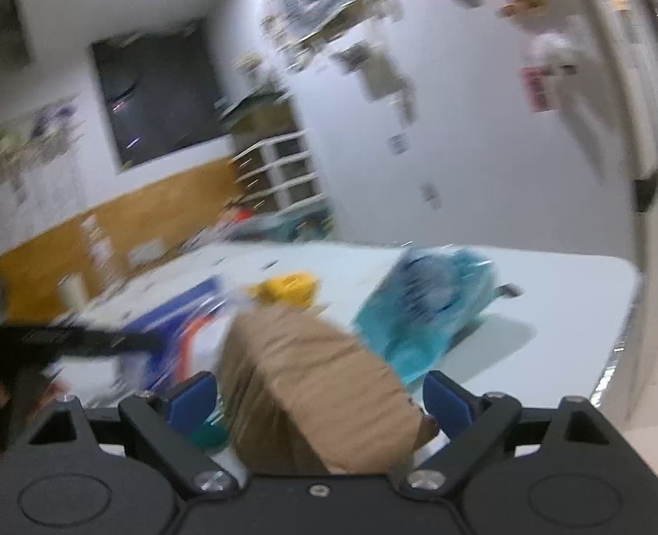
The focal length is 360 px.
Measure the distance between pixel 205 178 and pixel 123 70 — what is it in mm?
807

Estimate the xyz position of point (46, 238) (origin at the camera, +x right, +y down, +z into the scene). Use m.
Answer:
(-1.331, -0.156, 1.350)

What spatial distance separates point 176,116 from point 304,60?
876mm

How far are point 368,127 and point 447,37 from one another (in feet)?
1.451

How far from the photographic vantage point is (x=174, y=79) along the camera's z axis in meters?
1.709

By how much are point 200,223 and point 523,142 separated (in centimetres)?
150.9

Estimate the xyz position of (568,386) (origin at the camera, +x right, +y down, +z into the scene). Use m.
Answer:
(0.116, 0.055, 0.141)

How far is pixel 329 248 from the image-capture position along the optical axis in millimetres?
574

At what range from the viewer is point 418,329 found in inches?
7.98

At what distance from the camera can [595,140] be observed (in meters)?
0.589

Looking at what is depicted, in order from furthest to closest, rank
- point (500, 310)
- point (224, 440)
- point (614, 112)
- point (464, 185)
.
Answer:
point (464, 185) → point (614, 112) → point (500, 310) → point (224, 440)

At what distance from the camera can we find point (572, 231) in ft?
2.373

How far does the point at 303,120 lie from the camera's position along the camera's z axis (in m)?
1.416

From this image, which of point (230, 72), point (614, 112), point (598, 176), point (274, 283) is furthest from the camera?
point (230, 72)

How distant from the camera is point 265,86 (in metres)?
1.429

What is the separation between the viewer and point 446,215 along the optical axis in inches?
41.10

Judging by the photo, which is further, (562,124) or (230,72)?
(230,72)

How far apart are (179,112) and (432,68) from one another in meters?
1.429

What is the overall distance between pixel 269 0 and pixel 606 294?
157.5 cm

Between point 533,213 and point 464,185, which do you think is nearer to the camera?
point 533,213

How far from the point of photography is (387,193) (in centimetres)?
121.4

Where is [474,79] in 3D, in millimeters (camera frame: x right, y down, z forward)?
(357, -467, 769)

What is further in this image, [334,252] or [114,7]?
[114,7]
